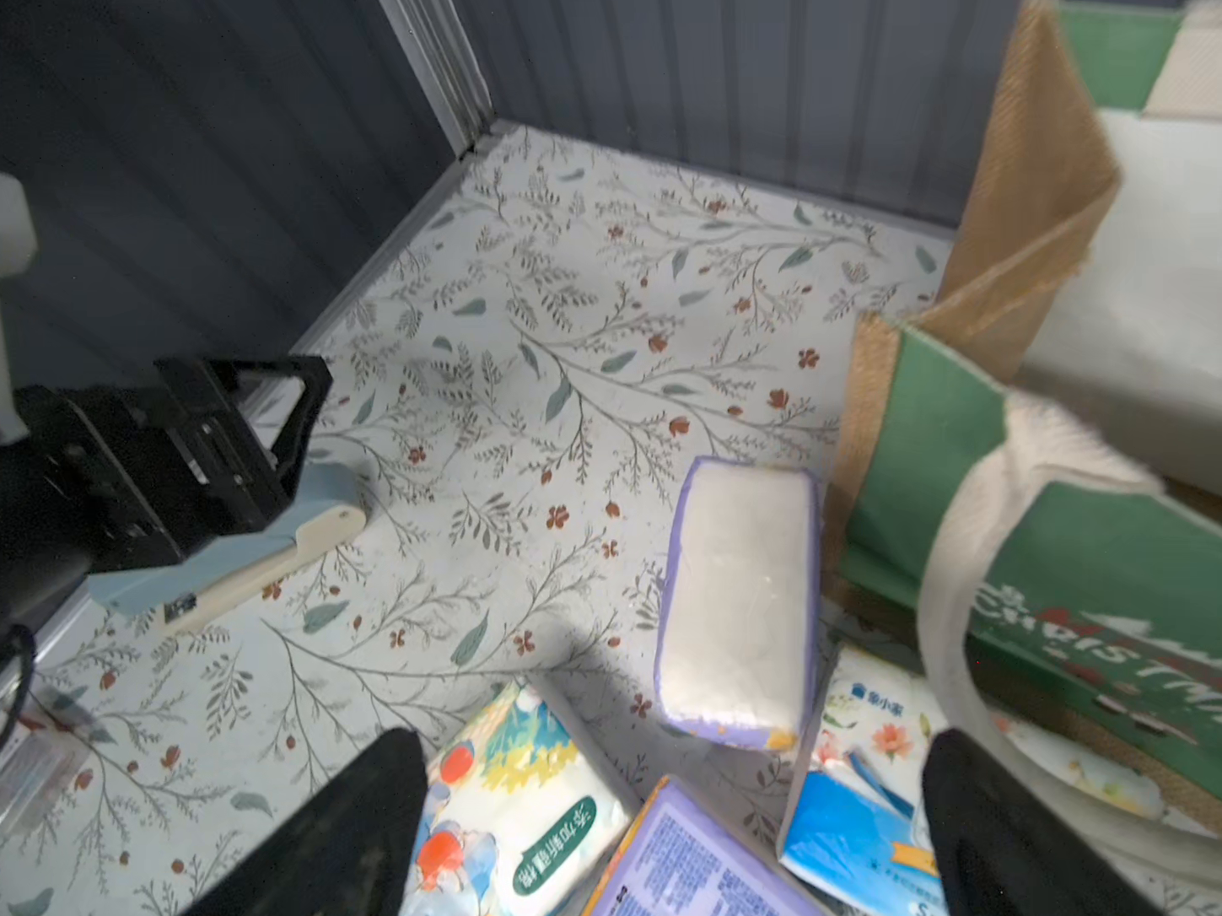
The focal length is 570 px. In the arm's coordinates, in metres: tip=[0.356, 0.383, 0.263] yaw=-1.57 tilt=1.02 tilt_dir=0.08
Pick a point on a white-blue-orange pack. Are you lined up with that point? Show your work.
White-blue-orange pack: at (860, 782)
Spot straight below the gripper: (743, 800)
Offset right in the picture ≈ 0.053 m
Offset up in the picture ≈ 0.006 m
Picture right, in the arm's axes = (cos(yaw), sin(yaw)) = (cos(-1.57), sin(-1.57)) = (0.001, -1.000)
Picture up, in the arm's axes = (-sin(yaw), cos(yaw)) = (1.000, 0.001)
Move = offset right × picture right + offset up × picture up = 0.053 × (0.001, -1.000) + 0.006 × (1.000, 0.001) = (0.006, -0.053) m
Goal = tip + move = (0.356, 0.383) + (0.006, -0.053) = (0.362, 0.330) m
Distance to move = √(0.006² + (-0.053)²) = 0.053 m
Lined up (within 0.02 m)? 0.053 ≥ 0.02, so no
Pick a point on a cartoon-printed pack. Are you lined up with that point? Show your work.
Cartoon-printed pack: at (509, 816)
Spot straight below the gripper: (743, 800)
Offset right in the picture ≈ -0.107 m
Offset up in the picture ≈ -0.007 m
Picture right, in the arm's axes = (cos(yaw), sin(yaw)) = (cos(-1.57), sin(-1.57)) = (0.001, -1.000)
Picture up, in the arm's axes = (-sin(yaw), cos(yaw)) = (1.000, 0.001)
Move = offset right × picture right + offset up × picture up = -0.107 × (0.001, -1.000) + (-0.007) × (1.000, 0.001) = (-0.007, 0.107) m
Goal = tip + move = (0.356, 0.383) + (-0.007, 0.107) = (0.349, 0.490) m
Distance to move = √((-0.007)² + 0.107²) = 0.107 m
Lined up (within 0.02 m)? 0.107 ≥ 0.02, so no
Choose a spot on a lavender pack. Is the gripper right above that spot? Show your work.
Lavender pack: at (739, 590)
Spot straight below the gripper: (743, 800)
Offset right in the picture ≈ 0.006 m
Offset up in the picture ≈ 0.064 m
Picture right, in the arm's axes = (cos(yaw), sin(yaw)) = (cos(-1.57), sin(-1.57)) = (0.001, -1.000)
Picture up, in the arm's axes = (-sin(yaw), cos(yaw)) = (1.000, 0.001)
Move = offset right × picture right + offset up × picture up = 0.006 × (0.001, -1.000) + 0.064 × (1.000, 0.001) = (0.064, -0.006) m
Goal = tip + move = (0.356, 0.383) + (0.064, -0.006) = (0.420, 0.377) m
Distance to move = √(0.064² + (-0.006)²) = 0.064 m
Lined up (within 0.02 m)? 0.064 ≥ 0.02, so no
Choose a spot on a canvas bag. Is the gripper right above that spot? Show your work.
Canvas bag: at (1210, 608)
Spot straight below the gripper: (743, 800)
Offset right in the picture ≈ 0.128 m
Offset up in the picture ≈ 0.036 m
Picture right, in the arm's axes = (cos(yaw), sin(yaw)) = (cos(-1.57), sin(-1.57)) = (0.001, -1.000)
Picture up, in the arm's axes = (-sin(yaw), cos(yaw)) = (1.000, 0.001)
Move = offset right × picture right + offset up × picture up = 0.128 × (0.001, -1.000) + 0.036 × (1.000, 0.001) = (0.036, -0.128) m
Goal = tip + move = (0.356, 0.383) + (0.036, -0.128) = (0.392, 0.255) m
Distance to move = √(0.036² + (-0.128)²) = 0.133 m
Lined up (within 0.02 m)? 0.133 ≥ 0.02, so no
